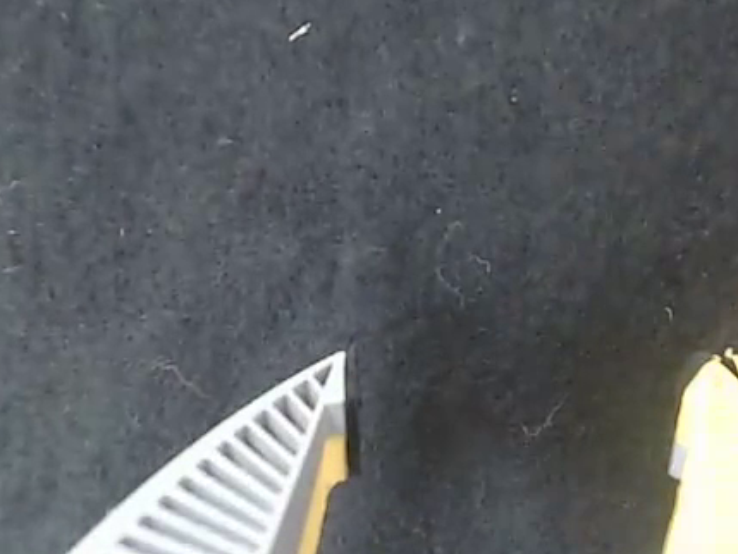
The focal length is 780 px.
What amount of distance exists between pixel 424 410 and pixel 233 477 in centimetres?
4.9

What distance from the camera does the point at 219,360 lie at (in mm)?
141

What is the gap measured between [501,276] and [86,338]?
2.96 inches

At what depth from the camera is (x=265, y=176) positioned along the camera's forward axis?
5.51 inches

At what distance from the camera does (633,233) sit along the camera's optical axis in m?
0.136

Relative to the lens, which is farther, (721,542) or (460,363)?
(460,363)

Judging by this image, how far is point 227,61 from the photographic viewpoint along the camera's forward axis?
0.140 m

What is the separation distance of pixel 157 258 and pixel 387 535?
6.4 cm

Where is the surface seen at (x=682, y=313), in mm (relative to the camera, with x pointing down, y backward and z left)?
(6, -136, -55)

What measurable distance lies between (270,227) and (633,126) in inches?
2.62

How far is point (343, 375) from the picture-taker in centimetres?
11.9

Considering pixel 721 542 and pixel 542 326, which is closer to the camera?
pixel 721 542

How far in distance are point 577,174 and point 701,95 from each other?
25mm

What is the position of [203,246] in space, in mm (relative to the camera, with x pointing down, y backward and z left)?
(-5, -141, 30)

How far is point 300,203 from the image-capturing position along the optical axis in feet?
0.458

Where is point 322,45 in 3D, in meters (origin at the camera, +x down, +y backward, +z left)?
(-0.041, -0.139, 0.008)

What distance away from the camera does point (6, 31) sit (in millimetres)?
143

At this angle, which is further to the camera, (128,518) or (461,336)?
(461,336)

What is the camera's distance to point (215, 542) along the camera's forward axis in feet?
0.292

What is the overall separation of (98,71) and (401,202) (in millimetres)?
59

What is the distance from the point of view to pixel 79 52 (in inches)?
5.59
